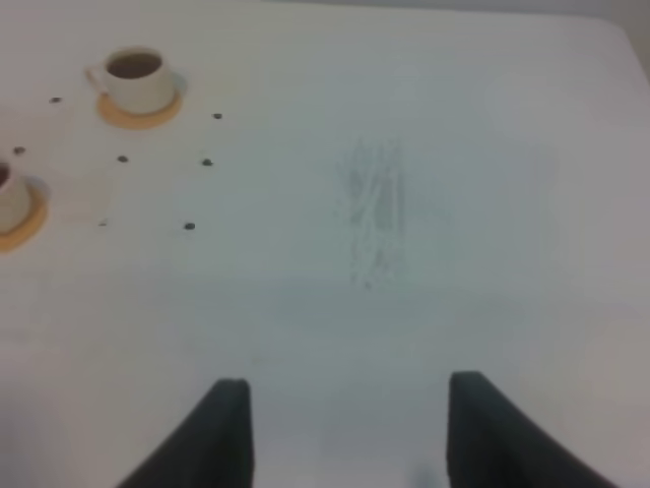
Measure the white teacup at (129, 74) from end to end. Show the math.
Real span ~ 6.1 cm
Opposite edges: (115, 51), (153, 112)
Span in the image = sqrt((153 - 115)**2 + (112 - 51)**2) = 72 px
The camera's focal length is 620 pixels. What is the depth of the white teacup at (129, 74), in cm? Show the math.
Distance = focal length * real span / span in the image = 620 * 6.1 / 72 = 52.5 cm
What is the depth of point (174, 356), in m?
0.394
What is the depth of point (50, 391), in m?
0.377
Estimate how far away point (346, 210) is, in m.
0.478
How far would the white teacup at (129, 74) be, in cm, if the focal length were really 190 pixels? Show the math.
Distance = focal length * real span / span in the image = 190 * 6.1 / 72 = 16.1 cm
